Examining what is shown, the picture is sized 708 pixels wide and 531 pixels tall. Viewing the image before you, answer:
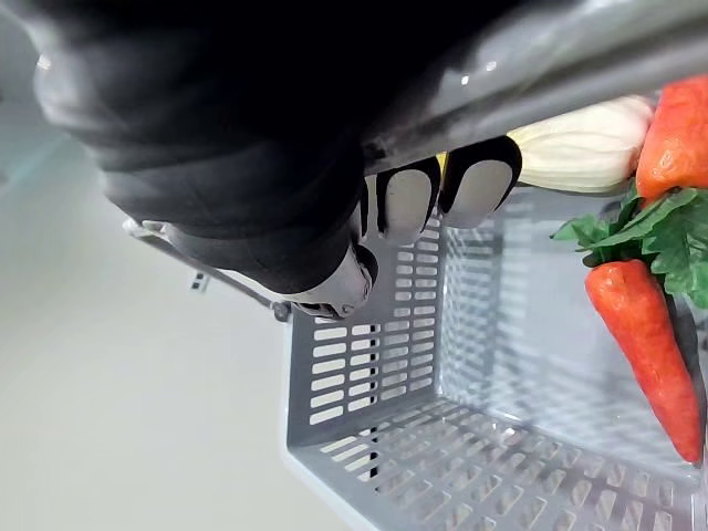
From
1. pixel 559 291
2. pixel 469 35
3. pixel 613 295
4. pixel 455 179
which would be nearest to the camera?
pixel 469 35

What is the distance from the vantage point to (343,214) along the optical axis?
79mm

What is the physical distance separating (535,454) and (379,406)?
13.0 cm

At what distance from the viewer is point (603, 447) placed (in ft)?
0.785

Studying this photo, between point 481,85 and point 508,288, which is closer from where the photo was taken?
point 481,85

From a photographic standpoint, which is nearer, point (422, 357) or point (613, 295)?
point (613, 295)

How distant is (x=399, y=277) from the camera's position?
318 millimetres

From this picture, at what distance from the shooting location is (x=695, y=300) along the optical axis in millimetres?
182

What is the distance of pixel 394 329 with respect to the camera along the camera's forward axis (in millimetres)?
331

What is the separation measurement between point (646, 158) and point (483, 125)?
17.4 cm

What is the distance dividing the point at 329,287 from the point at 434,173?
0.157 ft

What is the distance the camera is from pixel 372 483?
0.224 meters

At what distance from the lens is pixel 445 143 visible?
0.073 meters

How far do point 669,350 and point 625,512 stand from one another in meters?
0.097

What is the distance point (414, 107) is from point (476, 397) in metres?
0.314

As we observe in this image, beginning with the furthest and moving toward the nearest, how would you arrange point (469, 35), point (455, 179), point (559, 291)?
point (559, 291) > point (455, 179) > point (469, 35)

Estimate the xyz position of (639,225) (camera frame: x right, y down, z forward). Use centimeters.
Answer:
(16.5, -3.0, 18.5)

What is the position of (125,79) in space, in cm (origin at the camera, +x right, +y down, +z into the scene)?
(-2.9, -2.6, 4.4)

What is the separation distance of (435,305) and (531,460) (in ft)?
0.497

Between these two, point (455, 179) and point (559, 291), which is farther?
point (559, 291)

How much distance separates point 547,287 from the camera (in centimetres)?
27.0

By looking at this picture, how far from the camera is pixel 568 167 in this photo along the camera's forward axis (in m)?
0.207

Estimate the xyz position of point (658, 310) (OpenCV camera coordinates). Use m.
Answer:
(0.177, 0.018, 0.186)
